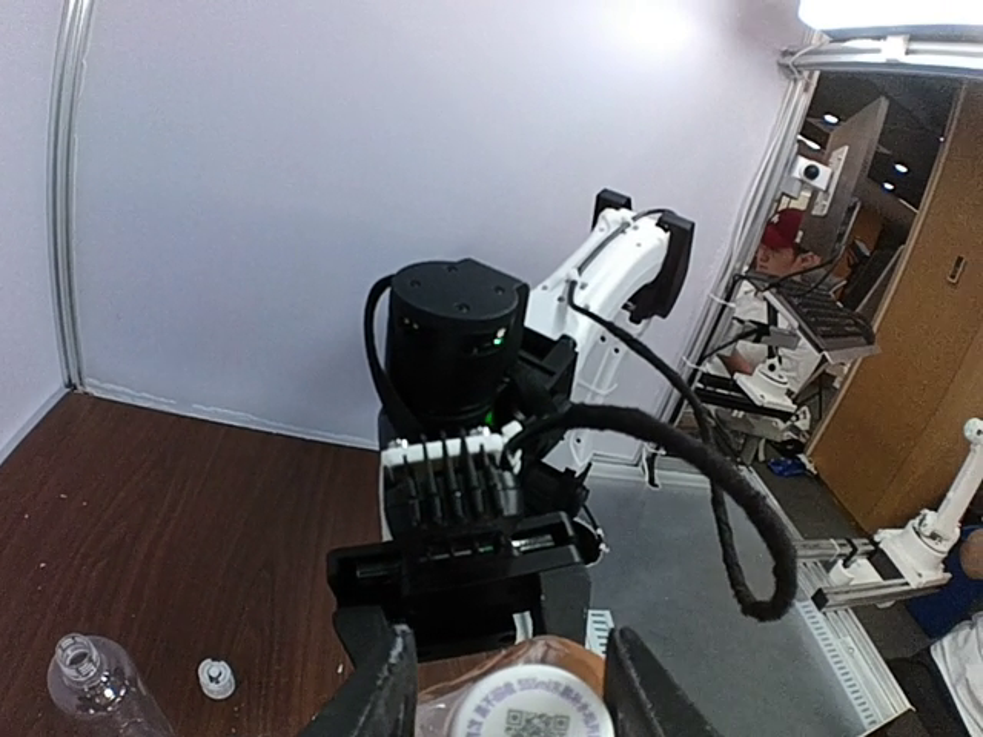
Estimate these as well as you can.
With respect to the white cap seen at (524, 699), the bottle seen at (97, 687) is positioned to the left in the frame.
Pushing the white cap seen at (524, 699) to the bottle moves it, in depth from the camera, farther
